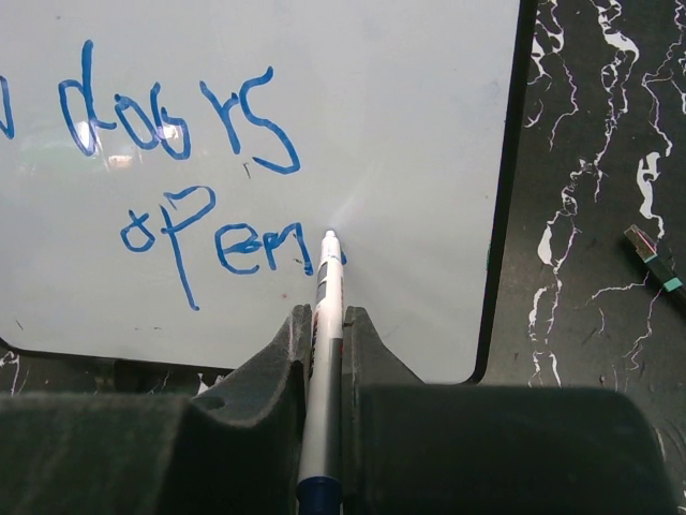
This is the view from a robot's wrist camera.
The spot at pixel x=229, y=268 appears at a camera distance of 231 millimeters.
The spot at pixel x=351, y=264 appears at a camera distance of 218 millimeters.
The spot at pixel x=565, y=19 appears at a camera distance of 369 millimeters.
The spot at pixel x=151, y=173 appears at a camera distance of 210 millimeters.
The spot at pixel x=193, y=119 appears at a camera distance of 193 millimeters.
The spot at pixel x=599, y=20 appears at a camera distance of 363 millimeters.
